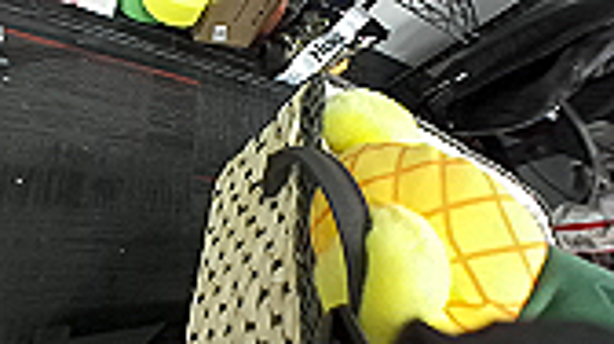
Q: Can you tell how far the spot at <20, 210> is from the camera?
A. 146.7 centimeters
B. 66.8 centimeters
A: B
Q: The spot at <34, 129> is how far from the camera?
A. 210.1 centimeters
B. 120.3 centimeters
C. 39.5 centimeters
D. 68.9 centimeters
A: D
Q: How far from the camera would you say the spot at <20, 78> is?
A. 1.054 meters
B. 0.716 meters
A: B
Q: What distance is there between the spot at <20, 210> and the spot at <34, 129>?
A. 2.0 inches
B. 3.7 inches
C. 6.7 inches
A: C
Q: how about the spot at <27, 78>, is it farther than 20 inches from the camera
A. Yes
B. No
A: A
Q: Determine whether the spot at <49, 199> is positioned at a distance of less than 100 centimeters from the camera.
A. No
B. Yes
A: B
